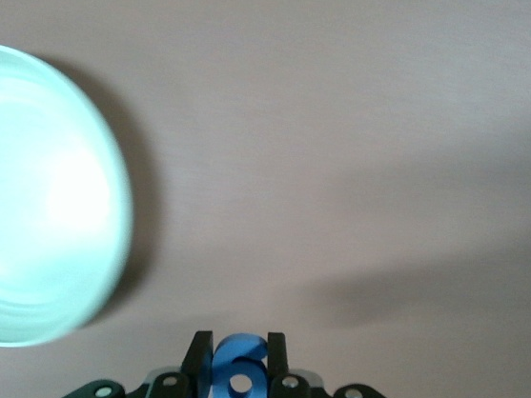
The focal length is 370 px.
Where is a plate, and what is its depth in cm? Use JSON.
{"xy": [44, 197], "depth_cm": 25.7}
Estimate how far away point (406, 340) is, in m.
0.24
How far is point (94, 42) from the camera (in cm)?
24.1
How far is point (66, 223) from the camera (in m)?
0.26
